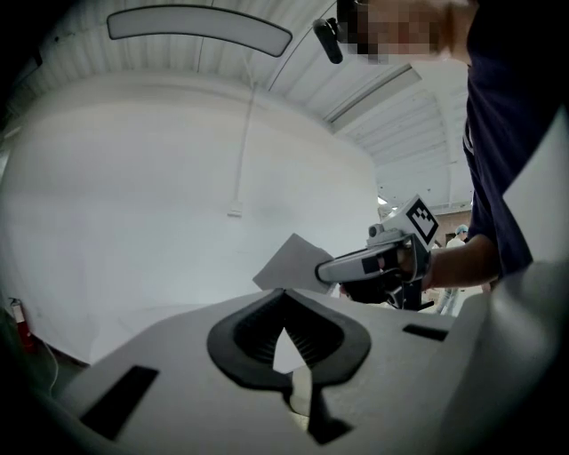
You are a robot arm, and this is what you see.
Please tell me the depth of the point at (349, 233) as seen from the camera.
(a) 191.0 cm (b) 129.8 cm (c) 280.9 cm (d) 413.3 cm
b

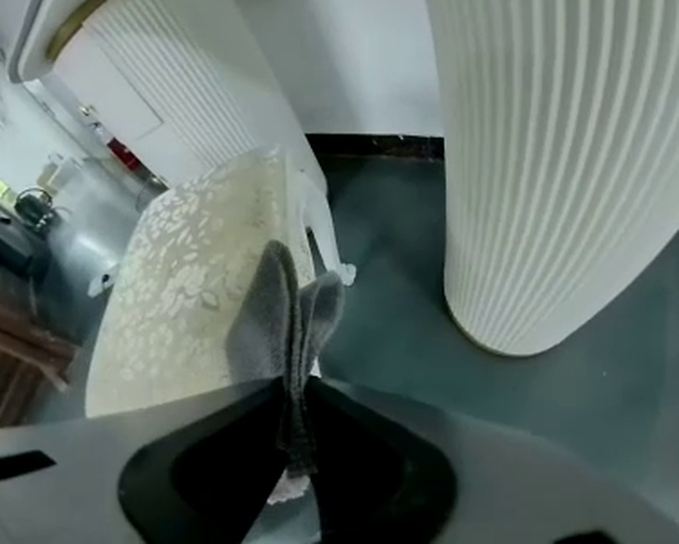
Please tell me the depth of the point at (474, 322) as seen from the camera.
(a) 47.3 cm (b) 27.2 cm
a

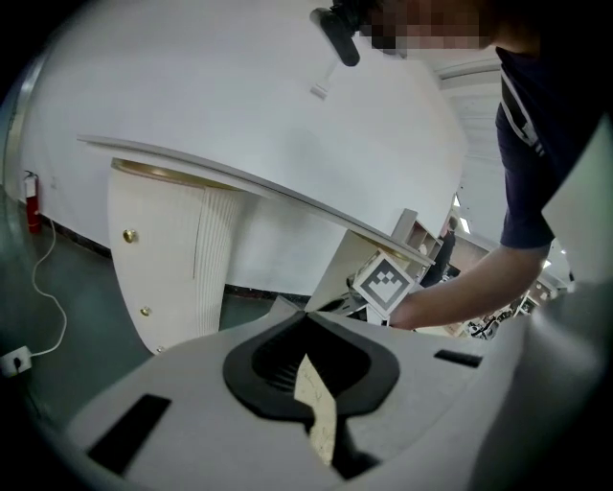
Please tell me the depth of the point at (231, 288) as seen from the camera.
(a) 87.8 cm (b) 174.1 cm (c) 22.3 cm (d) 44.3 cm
a

